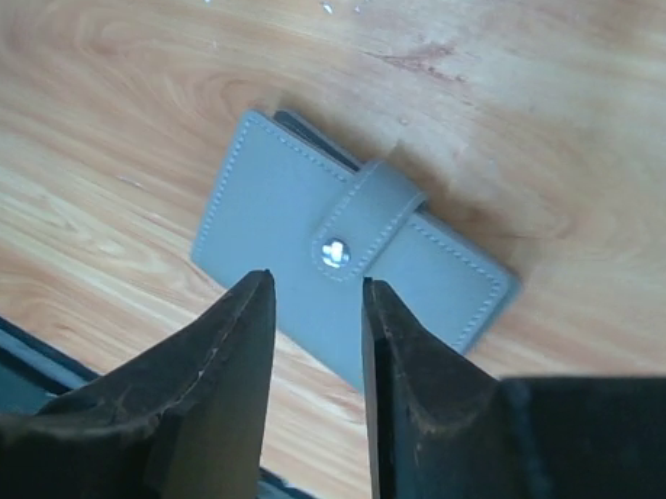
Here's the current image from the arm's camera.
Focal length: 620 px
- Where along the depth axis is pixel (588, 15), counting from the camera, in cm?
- about 16.7 centimetres
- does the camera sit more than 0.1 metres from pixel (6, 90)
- yes
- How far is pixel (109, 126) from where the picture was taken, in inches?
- about 10.4 inches
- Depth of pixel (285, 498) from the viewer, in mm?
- about 310 millimetres
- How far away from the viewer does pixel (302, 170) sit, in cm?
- about 21.1 centimetres
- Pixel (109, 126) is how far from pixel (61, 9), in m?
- about 0.051 metres
